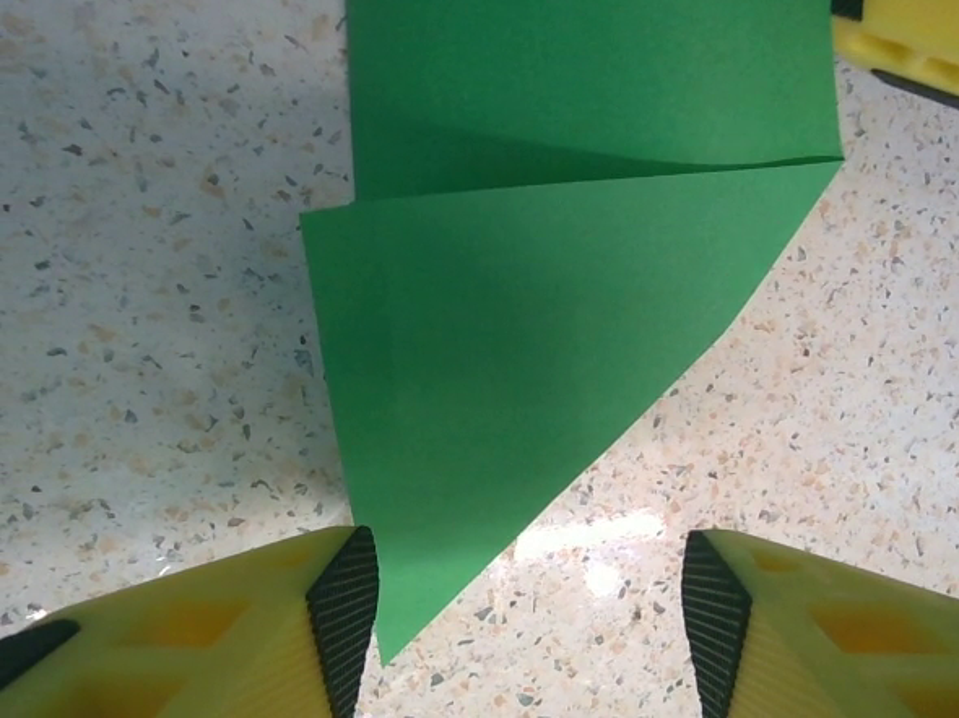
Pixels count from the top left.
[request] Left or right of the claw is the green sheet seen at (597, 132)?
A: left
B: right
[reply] B: right
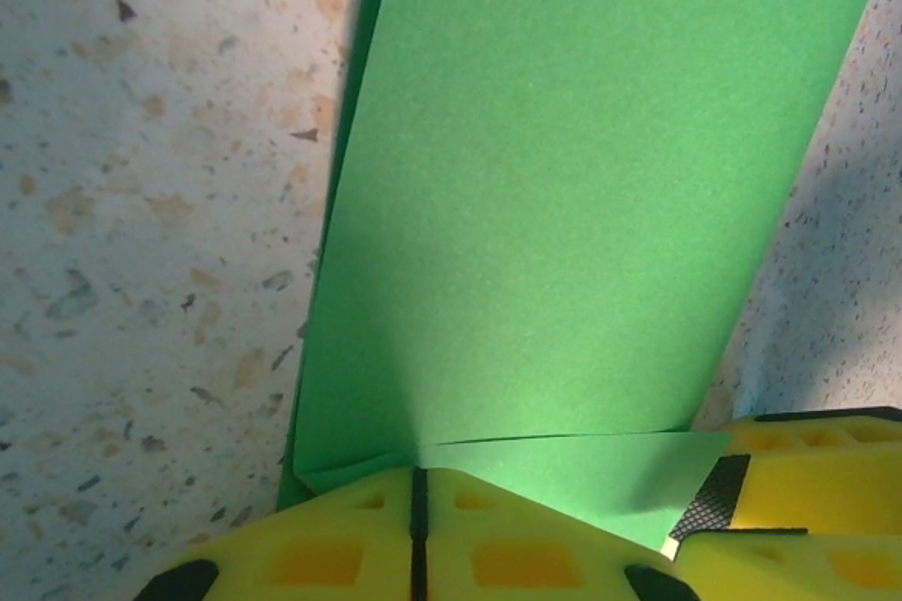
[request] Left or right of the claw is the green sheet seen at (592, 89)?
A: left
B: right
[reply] B: right
